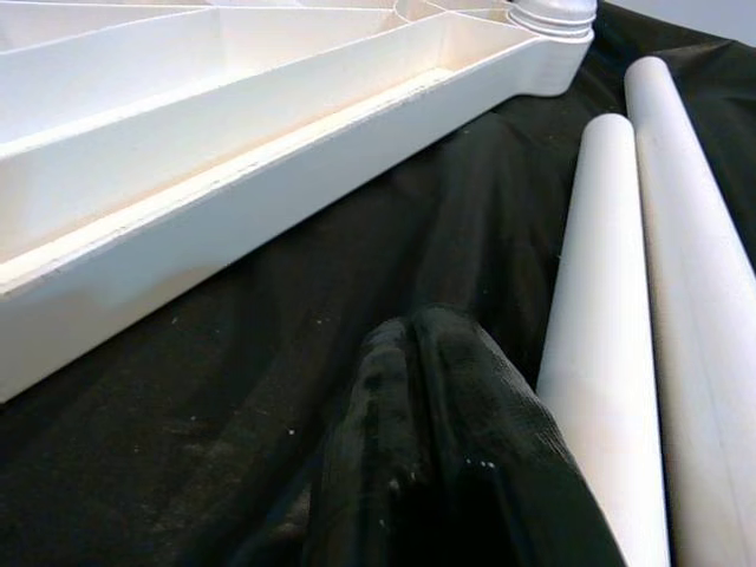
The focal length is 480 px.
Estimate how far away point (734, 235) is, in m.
0.158
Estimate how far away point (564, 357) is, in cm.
12.1
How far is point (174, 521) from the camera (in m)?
0.094
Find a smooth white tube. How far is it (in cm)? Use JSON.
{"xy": [597, 384], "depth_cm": 11.1}
